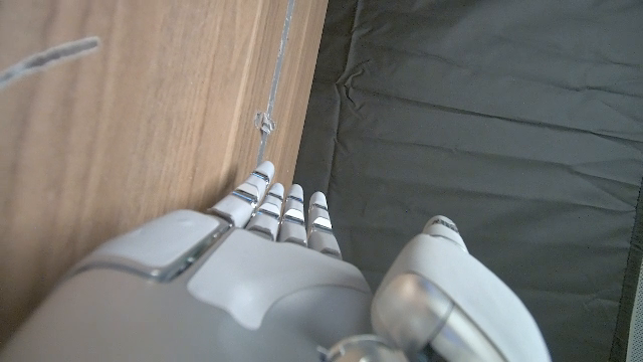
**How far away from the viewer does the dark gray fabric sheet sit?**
529 mm

